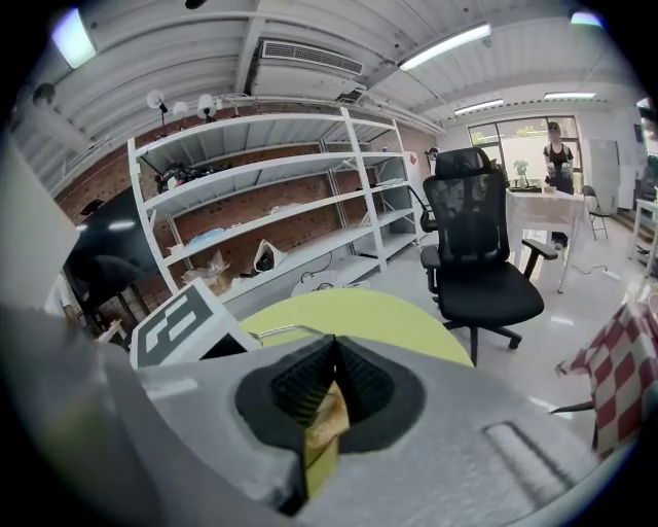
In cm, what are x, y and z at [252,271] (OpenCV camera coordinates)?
(-68.6, 10.3, 125.1)

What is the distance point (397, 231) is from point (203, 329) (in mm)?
2963

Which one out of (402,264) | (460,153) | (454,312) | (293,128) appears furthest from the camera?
(402,264)

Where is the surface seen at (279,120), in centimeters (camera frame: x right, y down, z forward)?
(-47.1, -122.4, 107.3)

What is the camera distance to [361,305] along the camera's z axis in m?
0.38

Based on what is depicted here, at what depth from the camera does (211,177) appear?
2.779 feet

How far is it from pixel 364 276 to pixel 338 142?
1989 mm

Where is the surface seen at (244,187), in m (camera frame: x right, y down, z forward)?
(-0.954, -0.772, 1.473)

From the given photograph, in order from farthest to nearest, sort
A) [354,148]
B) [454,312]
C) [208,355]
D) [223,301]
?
[354,148], [223,301], [454,312], [208,355]

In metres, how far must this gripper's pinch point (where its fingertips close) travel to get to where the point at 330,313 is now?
0.29

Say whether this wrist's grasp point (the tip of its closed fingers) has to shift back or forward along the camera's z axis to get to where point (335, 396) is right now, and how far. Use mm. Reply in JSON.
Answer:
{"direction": "forward", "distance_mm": 80}

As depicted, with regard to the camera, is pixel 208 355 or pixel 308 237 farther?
pixel 308 237

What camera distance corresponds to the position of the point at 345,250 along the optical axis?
2.36m

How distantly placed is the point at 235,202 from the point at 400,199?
2420mm

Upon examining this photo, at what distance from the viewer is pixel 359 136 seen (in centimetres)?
195.7

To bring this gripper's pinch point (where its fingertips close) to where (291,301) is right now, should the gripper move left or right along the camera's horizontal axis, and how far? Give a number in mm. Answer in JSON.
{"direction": "left", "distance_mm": 125}

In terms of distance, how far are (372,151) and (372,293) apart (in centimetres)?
281.2

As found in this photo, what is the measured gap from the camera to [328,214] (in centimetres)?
217.9

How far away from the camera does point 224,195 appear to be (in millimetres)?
1374

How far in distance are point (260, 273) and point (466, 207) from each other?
1.56 meters

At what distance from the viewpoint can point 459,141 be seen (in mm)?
3329

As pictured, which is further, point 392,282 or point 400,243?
point 400,243

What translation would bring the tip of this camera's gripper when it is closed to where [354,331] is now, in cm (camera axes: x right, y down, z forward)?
(5.2, 9.8, 19.8)

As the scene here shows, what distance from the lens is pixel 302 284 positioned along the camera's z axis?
4.550ft

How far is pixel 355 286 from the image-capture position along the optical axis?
1609 millimetres

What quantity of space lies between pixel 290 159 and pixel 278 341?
4.324ft

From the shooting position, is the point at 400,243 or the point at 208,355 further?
the point at 400,243
